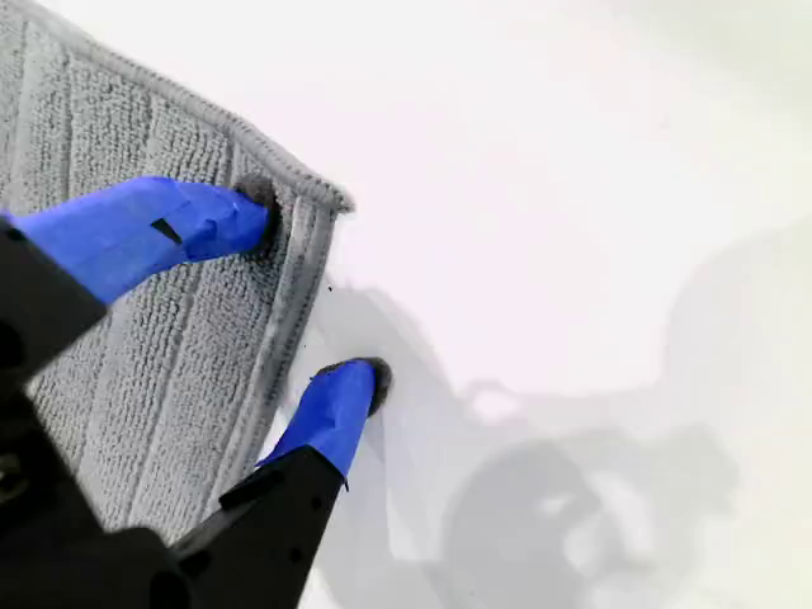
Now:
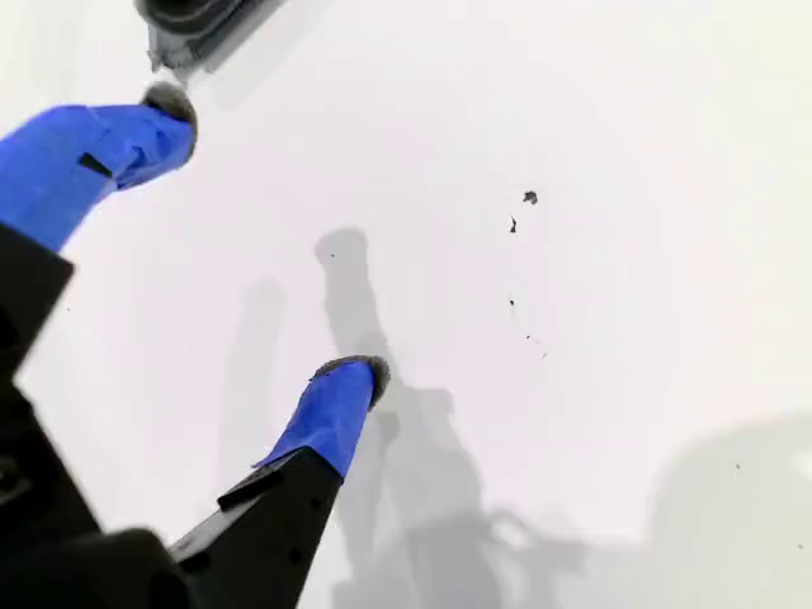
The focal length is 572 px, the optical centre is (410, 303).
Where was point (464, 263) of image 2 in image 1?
out of view
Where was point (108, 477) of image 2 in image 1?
out of view
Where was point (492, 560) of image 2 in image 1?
out of view
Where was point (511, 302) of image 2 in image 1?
out of view
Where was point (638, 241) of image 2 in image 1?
out of view
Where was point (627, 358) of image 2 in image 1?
out of view
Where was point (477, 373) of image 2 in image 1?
out of view
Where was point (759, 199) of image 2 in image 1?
out of view
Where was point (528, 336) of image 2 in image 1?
out of view
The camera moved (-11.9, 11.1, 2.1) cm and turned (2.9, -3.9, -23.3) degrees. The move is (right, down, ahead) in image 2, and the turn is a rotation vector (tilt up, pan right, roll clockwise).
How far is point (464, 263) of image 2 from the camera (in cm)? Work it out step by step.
Same point in image 1: out of view, so can't triangulate
Depth ≈ 17.6 cm
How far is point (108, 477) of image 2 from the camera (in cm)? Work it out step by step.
Same point in image 1: out of view, so can't triangulate
Depth ≈ 25.7 cm
